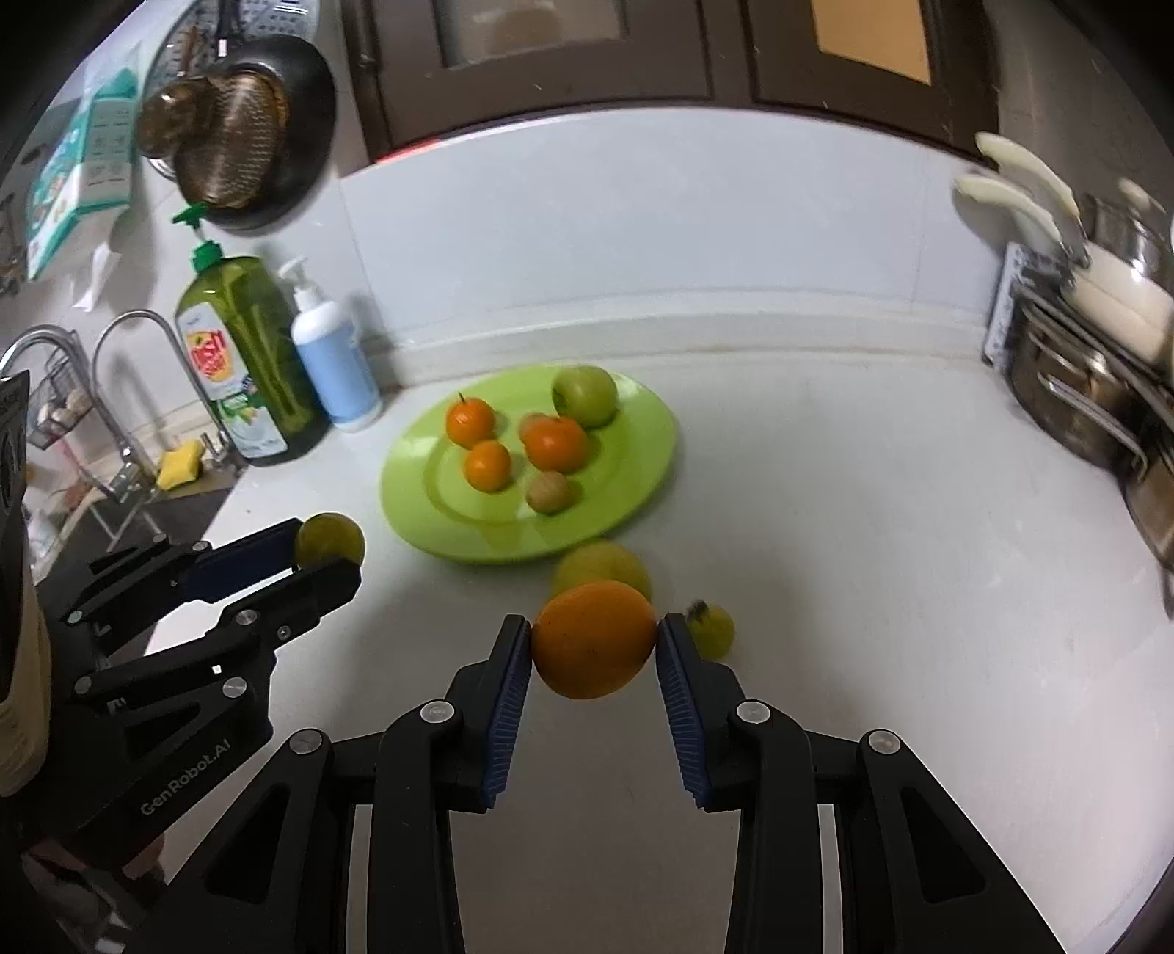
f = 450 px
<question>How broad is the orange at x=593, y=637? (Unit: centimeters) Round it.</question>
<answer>Approximately 3cm.</answer>
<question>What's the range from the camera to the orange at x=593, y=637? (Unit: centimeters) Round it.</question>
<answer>Approximately 11cm.</answer>
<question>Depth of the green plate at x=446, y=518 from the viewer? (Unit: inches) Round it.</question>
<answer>Approximately 11in.</answer>
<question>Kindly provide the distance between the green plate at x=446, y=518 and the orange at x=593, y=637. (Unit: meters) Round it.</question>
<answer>Approximately 0.21m.</answer>
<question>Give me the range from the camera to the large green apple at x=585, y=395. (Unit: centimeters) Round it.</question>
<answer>Approximately 32cm.</answer>
